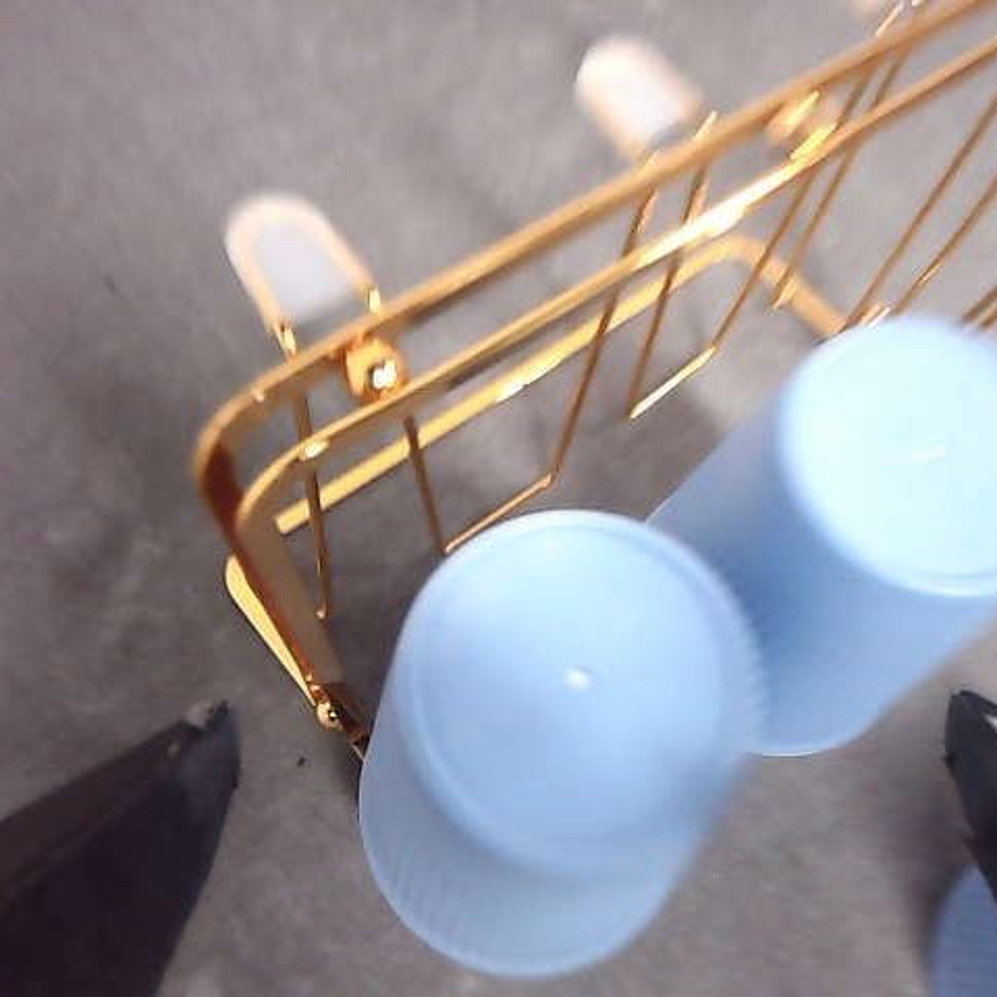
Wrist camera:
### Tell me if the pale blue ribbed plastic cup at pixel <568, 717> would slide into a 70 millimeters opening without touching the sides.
yep

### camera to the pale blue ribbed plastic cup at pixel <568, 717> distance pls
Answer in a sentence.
From where the picture was taken, the pale blue ribbed plastic cup at pixel <568, 717> is about 14.4 centimeters away.

